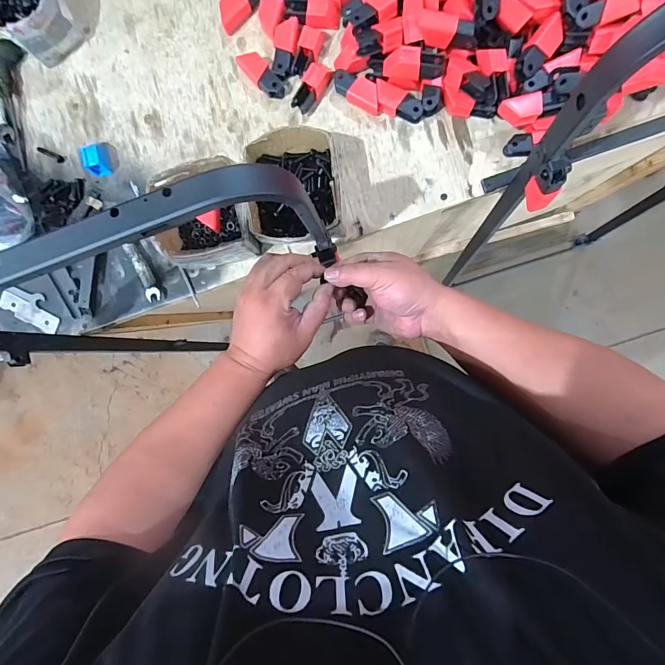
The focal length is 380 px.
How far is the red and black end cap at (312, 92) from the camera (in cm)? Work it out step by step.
Opposite edges: (325, 65), (300, 112)
Real span ≈ 8.6 cm
Span in pixels = √((325 − 300)² + (112 − 65)²) = 53 px
Depth = focal length × real span ÷ span in pixels = 380 × 8.6 ÷ 53 = 61.7 cm
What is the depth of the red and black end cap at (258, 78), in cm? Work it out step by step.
Opposite edges: (242, 54), (282, 98)
Real span ≈ 9.8 cm
Span in pixels = √((282 − 242)² + (98 − 54)²) = 59 px
Depth = focal length × real span ÷ span in pixels = 380 × 9.8 ÷ 59 = 63.1 cm
